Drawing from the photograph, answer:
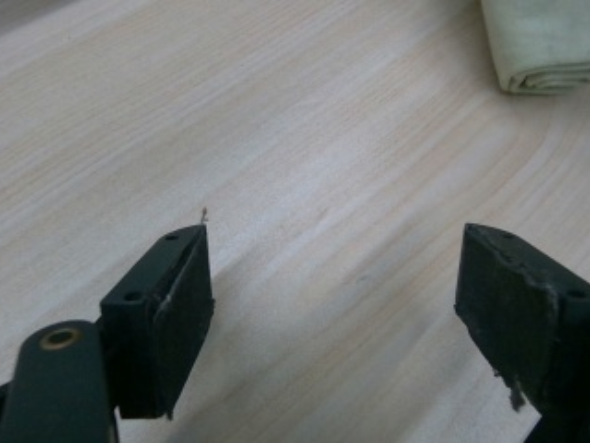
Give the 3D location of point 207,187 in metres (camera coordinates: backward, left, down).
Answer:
(-0.127, 0.028, -0.011)

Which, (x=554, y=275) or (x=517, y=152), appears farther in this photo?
(x=517, y=152)

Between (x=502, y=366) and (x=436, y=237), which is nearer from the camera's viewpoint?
(x=502, y=366)

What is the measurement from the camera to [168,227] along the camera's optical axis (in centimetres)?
12.1

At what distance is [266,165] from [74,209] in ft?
0.196

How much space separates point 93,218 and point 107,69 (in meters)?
0.057

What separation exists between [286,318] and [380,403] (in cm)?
3.4

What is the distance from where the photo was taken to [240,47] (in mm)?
150

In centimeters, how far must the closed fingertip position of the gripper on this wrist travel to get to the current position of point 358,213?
1.9

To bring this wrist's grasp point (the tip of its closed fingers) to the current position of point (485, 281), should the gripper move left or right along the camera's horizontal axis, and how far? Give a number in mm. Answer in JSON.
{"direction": "right", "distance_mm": 27}

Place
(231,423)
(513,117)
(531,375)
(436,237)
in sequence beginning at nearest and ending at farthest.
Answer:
(531,375), (231,423), (436,237), (513,117)

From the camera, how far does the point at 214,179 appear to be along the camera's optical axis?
0.421 ft

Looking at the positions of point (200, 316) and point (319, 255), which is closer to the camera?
point (200, 316)

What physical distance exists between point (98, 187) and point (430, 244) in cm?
10.5

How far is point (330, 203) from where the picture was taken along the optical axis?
0.419 feet

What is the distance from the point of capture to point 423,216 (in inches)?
5.03

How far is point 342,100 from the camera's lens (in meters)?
0.143

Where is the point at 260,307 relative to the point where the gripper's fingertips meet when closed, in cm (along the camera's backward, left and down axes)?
(-0.1, 2.2, 1.7)

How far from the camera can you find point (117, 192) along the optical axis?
12.5 centimetres

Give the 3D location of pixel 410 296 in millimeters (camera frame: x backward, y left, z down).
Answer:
(-118, -34, 22)

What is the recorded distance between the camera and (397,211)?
0.128 m

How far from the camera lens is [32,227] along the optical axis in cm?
11.9

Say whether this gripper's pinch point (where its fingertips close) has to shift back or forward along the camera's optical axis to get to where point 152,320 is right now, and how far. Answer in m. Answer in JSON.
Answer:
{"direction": "back", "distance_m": 0.048}

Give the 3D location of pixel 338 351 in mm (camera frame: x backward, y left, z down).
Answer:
(-111, -12, 36)

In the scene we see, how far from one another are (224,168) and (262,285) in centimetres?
4.0

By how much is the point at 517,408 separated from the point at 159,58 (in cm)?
16.0

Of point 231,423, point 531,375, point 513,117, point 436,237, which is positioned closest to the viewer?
point 531,375
